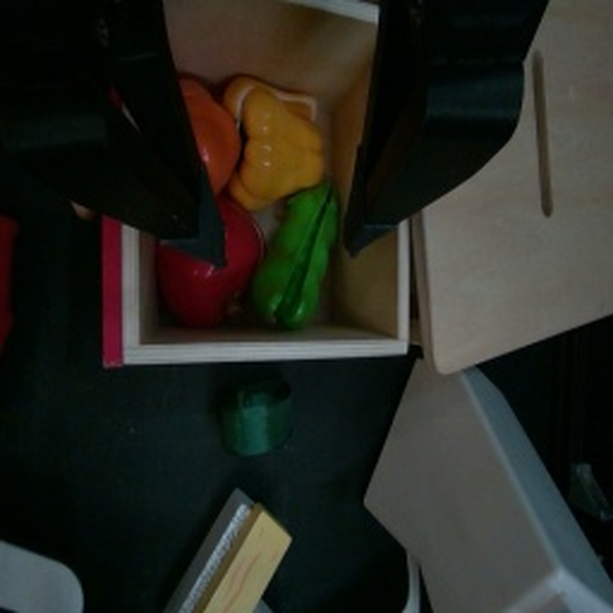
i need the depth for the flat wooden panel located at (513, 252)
0.181m
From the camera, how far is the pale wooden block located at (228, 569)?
0.207m
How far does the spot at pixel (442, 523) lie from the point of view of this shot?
0.211m
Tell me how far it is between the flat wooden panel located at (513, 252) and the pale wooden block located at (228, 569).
0.195m
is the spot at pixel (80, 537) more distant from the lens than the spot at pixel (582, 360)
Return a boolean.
false
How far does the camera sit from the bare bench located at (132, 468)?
0.221m
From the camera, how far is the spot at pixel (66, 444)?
0.208m
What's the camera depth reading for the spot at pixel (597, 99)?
0.201m
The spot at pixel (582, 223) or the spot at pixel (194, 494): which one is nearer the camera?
the spot at pixel (582, 223)
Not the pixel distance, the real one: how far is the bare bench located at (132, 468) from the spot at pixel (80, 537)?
0.039m
